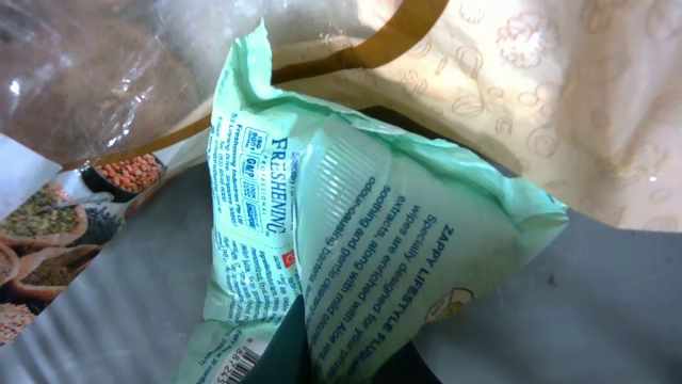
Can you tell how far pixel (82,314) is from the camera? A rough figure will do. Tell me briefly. Close to 12 centimeters.
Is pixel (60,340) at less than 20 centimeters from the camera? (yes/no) Yes
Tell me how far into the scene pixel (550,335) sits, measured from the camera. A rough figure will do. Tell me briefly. It's 11 centimeters away.
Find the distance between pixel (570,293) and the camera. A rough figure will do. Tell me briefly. I'd estimate 10 centimeters.
